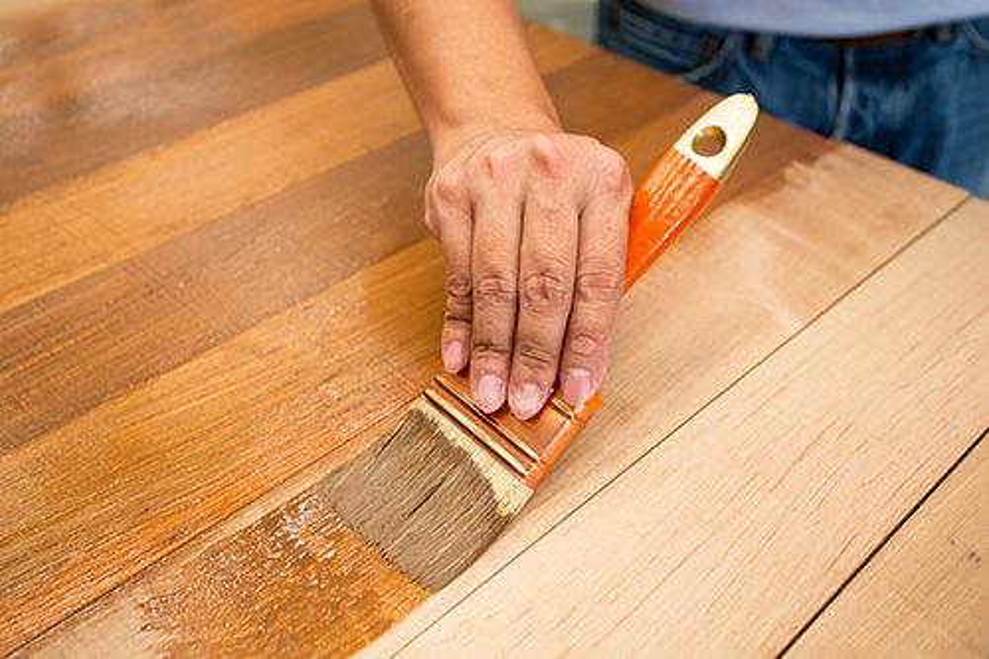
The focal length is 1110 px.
What is the depth value of the paintbrush seen at [505, 452]?
(A) 42.9 cm
(B) 21.8 cm
(C) 165.2 cm
(D) 84.1 cm
Answer:
(A)
Tell me how far it is between the paintbrush seen at [505, 452] and the spot at [95, 196].
(A) 27.6 cm
(B) 18.7 cm
Answer:
(A)
The spot at [392, 129] nearer to the lens than the spot at [186, 499]?
(A) No
(B) Yes
Answer:
(A)
